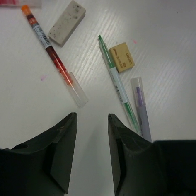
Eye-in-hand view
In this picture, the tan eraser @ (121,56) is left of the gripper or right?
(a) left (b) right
b
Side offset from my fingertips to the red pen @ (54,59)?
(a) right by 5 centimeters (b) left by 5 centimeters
b
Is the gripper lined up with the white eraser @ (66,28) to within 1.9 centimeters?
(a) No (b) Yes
a
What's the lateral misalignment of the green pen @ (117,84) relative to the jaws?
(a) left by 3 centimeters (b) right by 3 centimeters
b
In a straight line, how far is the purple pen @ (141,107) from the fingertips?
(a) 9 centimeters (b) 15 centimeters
a
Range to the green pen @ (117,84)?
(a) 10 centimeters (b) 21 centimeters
b
